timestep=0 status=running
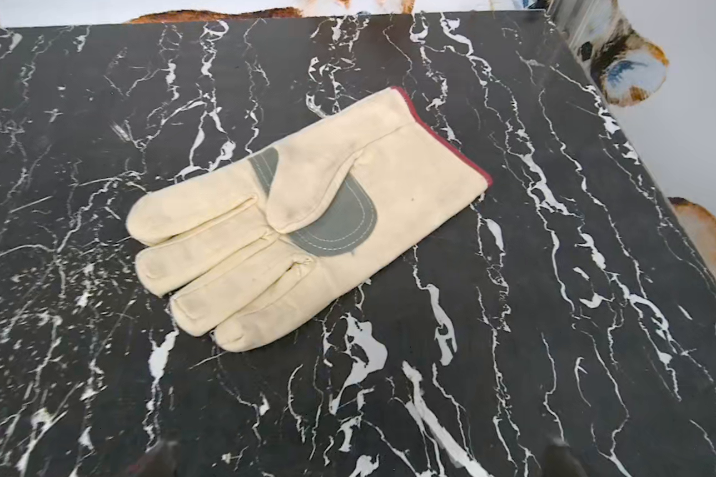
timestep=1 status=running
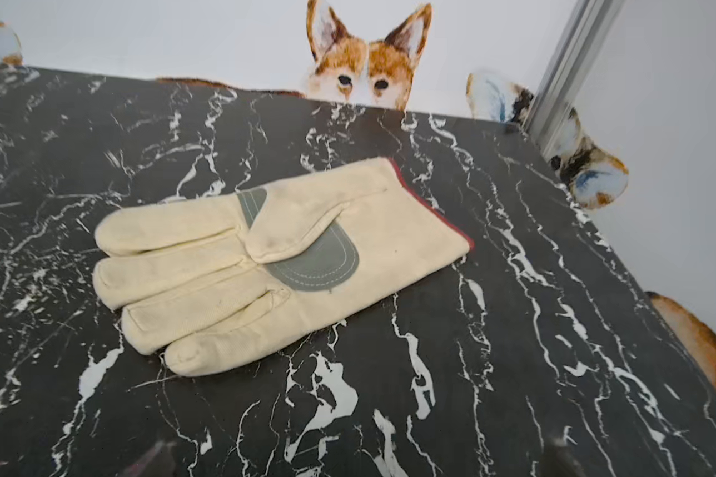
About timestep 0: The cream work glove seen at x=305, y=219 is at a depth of 26.7cm.
